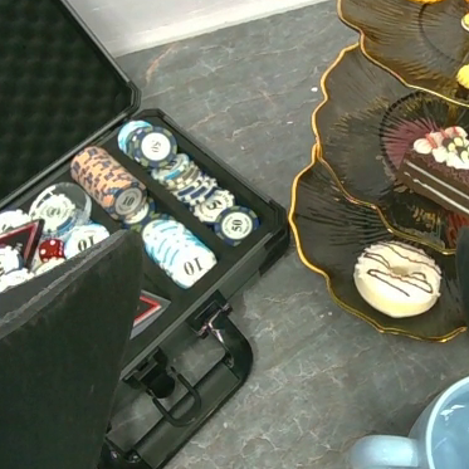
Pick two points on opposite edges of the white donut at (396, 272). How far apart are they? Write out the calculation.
Real span ≈ 6.9 cm
Edge pixels: (357, 259), (437, 299)
Span in pixels = √((437 − 357)² + (299 − 259)²) = 89 px
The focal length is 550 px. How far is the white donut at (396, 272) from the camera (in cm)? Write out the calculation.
Distance from the camera = focal length × real span / span in pixels = 550 × 6.9 / 89 = 42.6 cm
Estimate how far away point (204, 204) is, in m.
0.494
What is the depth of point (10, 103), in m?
0.527
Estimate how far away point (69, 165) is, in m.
0.527
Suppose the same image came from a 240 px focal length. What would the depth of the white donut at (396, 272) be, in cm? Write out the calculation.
Distance from the camera = focal length × real span / span in pixels = 240 × 6.9 / 89 = 18.6 cm
